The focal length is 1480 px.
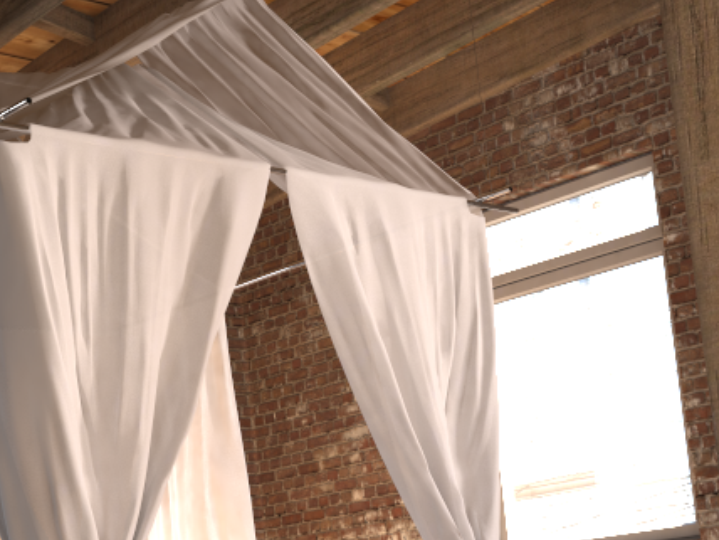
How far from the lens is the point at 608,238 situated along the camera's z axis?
23.0 ft

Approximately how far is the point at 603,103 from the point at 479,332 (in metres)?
2.39

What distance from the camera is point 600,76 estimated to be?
277 inches

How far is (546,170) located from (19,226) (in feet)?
12.5

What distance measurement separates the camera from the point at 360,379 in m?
4.64

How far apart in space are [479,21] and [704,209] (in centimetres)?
349

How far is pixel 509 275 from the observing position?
24.4ft

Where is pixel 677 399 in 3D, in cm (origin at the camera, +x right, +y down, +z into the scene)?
(145, 58, 665)

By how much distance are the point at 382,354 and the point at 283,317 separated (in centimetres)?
404

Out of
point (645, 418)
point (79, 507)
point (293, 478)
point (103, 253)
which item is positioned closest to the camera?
point (79, 507)

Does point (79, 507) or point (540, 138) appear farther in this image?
point (540, 138)

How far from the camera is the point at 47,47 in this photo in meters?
7.08

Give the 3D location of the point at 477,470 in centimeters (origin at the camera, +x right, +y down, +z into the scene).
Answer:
(39, 65, 484)

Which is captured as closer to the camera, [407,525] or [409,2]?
[409,2]

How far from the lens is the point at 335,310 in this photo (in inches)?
182

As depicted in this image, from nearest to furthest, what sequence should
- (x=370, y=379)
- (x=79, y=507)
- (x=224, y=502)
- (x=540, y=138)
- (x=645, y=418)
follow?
(x=79, y=507) → (x=370, y=379) → (x=224, y=502) → (x=645, y=418) → (x=540, y=138)

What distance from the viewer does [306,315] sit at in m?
8.46

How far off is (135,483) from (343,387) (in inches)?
170

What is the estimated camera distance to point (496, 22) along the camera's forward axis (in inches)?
264

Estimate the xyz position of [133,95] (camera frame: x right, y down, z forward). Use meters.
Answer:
(-0.70, -0.53, 4.87)

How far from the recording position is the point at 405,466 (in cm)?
467

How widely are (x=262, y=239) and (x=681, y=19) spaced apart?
216 inches

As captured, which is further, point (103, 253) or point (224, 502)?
point (224, 502)
